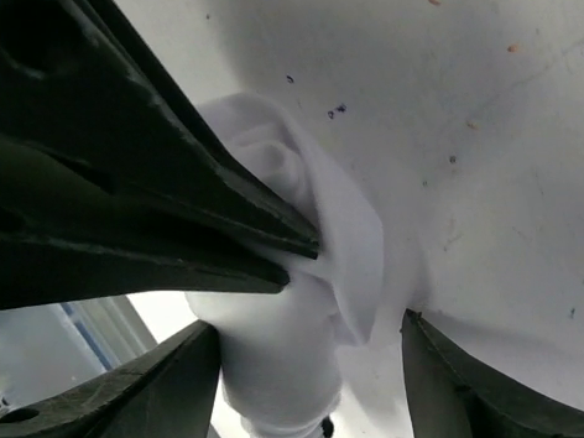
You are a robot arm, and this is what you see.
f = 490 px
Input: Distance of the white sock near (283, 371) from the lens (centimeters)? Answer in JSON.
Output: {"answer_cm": 14.3}
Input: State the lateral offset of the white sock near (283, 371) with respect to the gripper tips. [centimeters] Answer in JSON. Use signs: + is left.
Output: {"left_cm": 0.7}
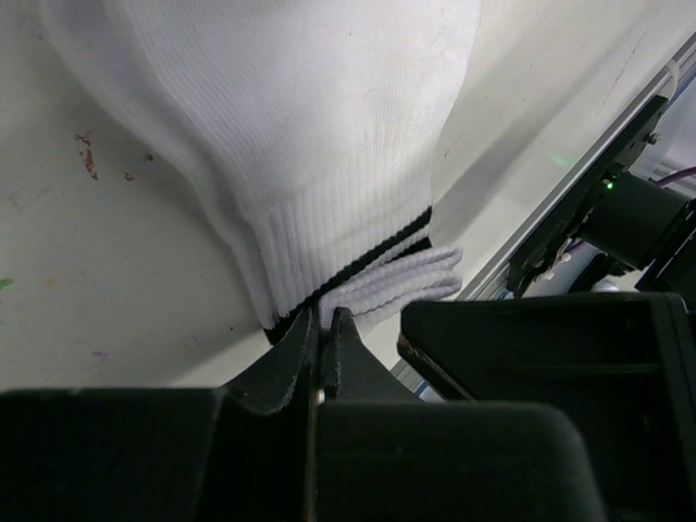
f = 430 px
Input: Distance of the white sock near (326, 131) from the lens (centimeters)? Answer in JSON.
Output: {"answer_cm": 11.0}
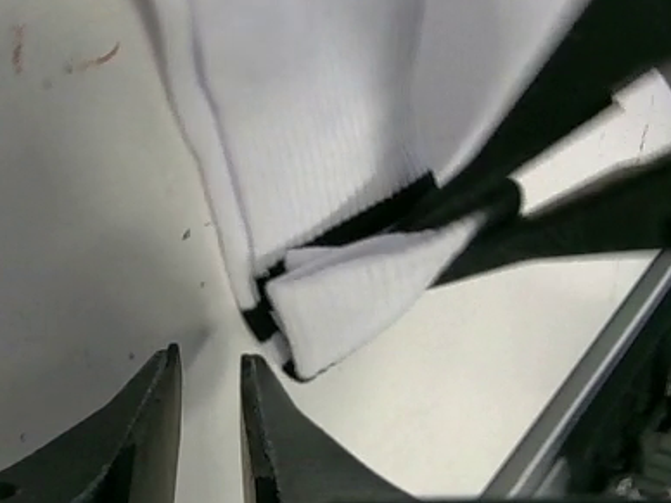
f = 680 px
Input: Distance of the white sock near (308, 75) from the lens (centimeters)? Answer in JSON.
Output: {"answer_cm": 17.3}
